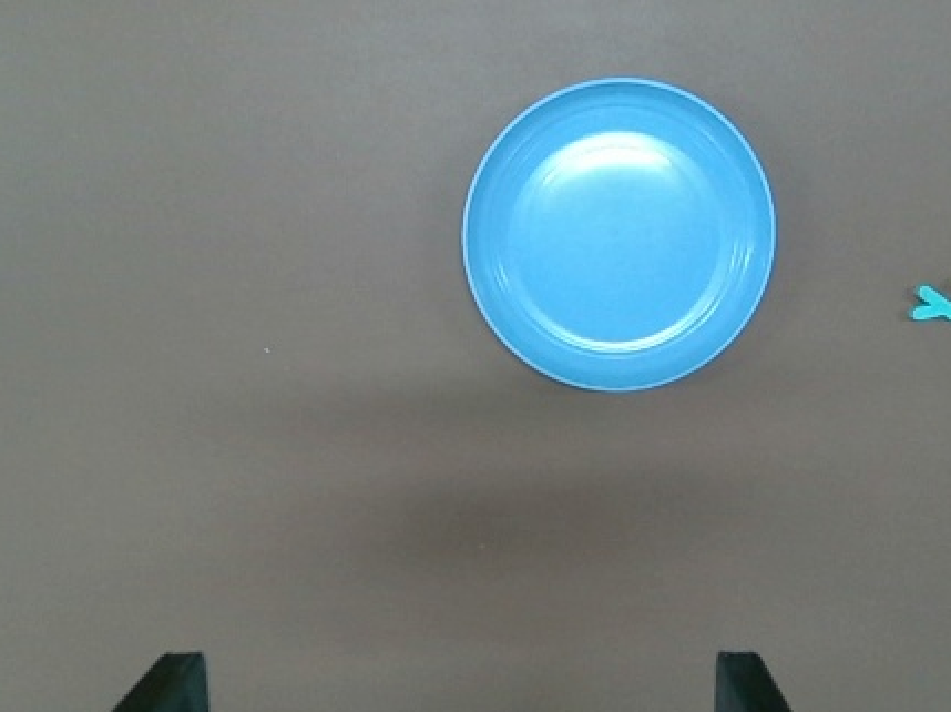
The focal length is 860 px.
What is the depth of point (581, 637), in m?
0.616
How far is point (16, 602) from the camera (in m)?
0.621
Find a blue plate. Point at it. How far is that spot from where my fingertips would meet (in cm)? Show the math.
Where the fingertips would meet: at (465, 671), depth ≈ 16.4 cm
Blue plate: at (617, 216), depth ≈ 55.8 cm
Ahead = object depth - fingertip depth = 55.8 - 16.4 = 39.4 cm
Right of the fingertips ≈ 7.4 cm
Down from the fingertips ≈ -14.7 cm
Total distance = √(ahead² + right² + down²) = √(39.4² + 7.4² + (-14.7)²) = 42.7 cm
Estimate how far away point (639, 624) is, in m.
0.613
